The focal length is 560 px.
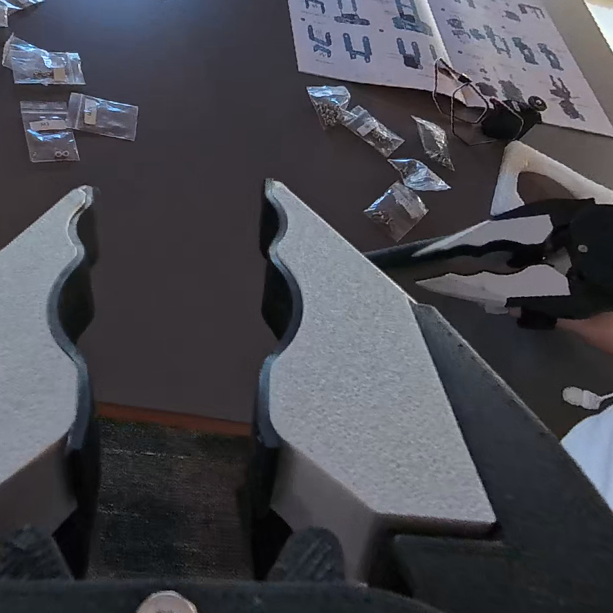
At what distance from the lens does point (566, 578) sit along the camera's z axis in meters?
0.07

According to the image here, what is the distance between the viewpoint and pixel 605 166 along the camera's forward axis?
0.71 meters

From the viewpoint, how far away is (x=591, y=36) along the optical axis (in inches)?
34.39

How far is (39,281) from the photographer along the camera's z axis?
91 mm

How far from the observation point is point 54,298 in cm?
8.8
